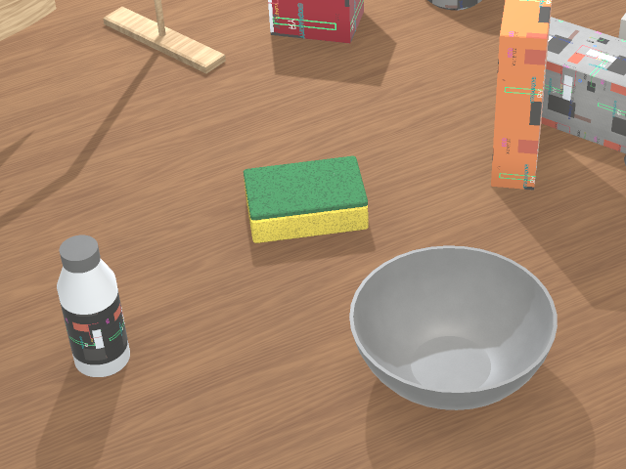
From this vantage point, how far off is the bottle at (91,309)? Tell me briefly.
104.6cm or so.
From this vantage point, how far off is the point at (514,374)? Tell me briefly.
106.2cm or so.
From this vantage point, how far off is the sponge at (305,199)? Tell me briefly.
120.2cm or so.
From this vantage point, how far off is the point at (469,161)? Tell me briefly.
128.7cm or so.
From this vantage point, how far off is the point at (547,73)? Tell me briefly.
128.4cm or so.
